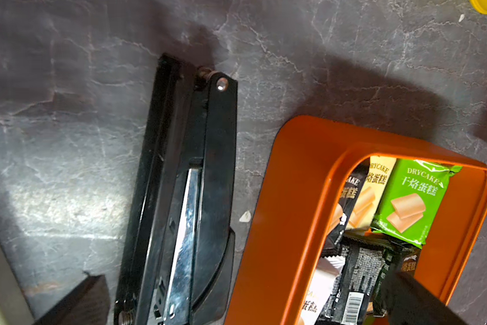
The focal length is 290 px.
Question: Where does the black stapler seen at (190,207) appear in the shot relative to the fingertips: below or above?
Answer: above

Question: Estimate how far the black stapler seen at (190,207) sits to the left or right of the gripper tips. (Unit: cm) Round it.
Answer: 3cm left

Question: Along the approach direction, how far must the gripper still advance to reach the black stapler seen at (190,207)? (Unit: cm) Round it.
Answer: 5cm

